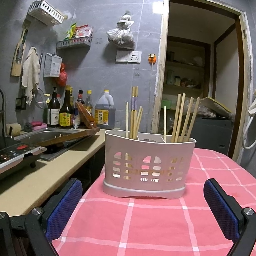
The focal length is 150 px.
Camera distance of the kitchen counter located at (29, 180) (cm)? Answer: ~27.0cm
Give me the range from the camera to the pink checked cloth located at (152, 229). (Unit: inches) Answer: ~7.2in
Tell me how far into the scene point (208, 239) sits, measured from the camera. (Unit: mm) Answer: ~152mm
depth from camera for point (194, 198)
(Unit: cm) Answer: ~27.2cm
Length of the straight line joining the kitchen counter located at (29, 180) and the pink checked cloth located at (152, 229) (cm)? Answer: ~28.9cm
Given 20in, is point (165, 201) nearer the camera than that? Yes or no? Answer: yes
